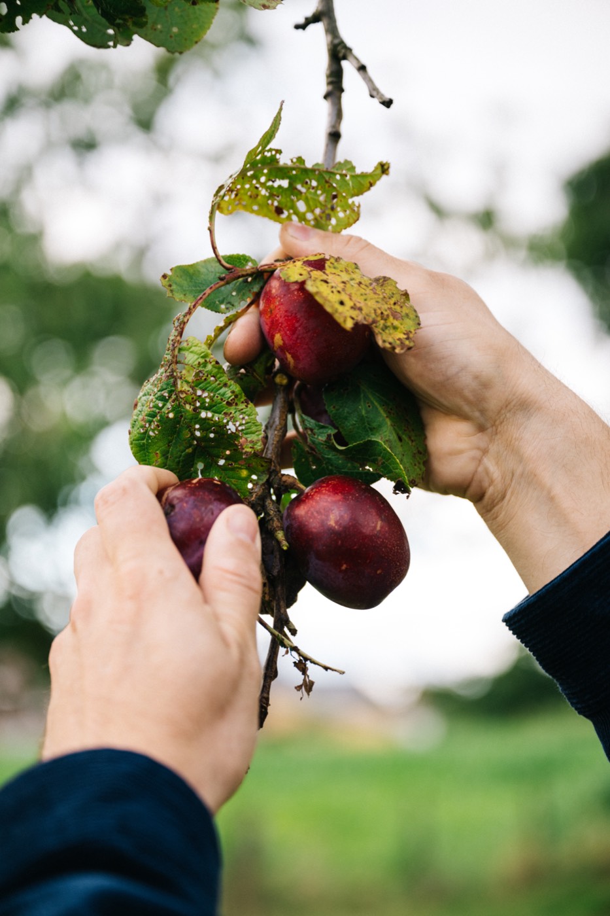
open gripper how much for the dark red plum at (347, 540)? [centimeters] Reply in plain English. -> Something like 4.6 cm.
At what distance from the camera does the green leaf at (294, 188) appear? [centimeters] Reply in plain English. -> Looks like 46.1 cm.
